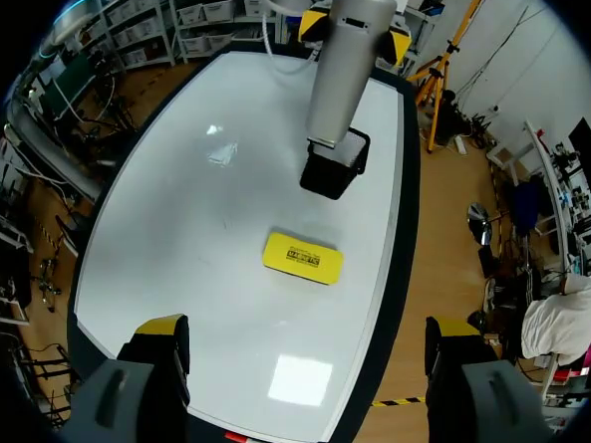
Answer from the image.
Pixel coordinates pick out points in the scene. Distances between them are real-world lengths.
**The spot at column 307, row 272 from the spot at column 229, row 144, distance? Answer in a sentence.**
distance from the spot at column 307, row 272 to the spot at column 229, row 144 is roughly 278 mm

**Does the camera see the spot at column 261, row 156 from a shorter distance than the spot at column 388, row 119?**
yes

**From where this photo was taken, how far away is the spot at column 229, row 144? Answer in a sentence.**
From the lens, the spot at column 229, row 144 is about 375 mm away.

